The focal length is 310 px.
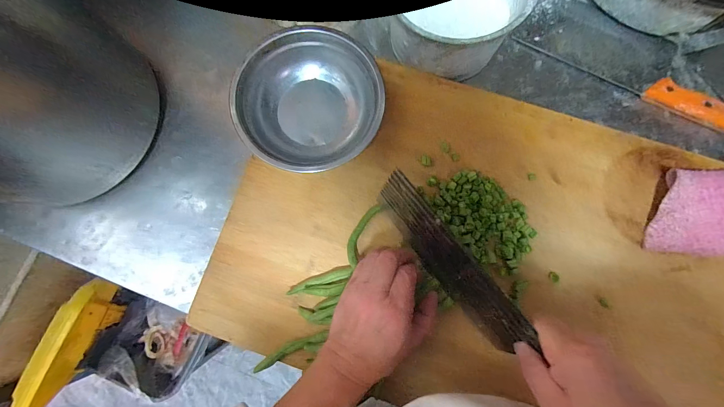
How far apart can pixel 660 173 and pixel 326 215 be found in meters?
0.382

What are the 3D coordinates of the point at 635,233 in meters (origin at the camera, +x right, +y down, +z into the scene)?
(0.300, 0.033, 0.340)

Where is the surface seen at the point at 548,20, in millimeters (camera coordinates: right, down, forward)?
(239, -235, 398)

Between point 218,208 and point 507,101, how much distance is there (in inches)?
14.67

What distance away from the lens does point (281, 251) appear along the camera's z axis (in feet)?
1.137

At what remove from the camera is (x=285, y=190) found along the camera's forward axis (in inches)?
13.99

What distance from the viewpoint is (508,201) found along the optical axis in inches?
13.62

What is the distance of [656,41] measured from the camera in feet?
1.269

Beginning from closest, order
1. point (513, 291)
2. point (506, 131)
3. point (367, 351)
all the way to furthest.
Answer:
1. point (367, 351)
2. point (513, 291)
3. point (506, 131)

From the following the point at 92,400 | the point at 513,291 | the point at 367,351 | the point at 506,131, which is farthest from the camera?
the point at 92,400

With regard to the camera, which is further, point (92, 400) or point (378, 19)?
point (92, 400)

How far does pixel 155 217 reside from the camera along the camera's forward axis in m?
0.375

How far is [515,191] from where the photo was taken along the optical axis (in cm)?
35.0

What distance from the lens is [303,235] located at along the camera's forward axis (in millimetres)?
350

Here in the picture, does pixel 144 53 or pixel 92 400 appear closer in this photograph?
pixel 144 53

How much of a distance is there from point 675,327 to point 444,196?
281 mm

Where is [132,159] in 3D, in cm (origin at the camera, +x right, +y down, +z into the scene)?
(-27.2, -5.2, 36.8)

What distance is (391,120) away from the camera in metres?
0.367

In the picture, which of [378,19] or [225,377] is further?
[225,377]

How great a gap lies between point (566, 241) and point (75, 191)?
1.842 ft

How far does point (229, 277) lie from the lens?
34.5cm

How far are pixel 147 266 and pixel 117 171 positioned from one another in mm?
117

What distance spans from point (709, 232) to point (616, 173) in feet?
0.329
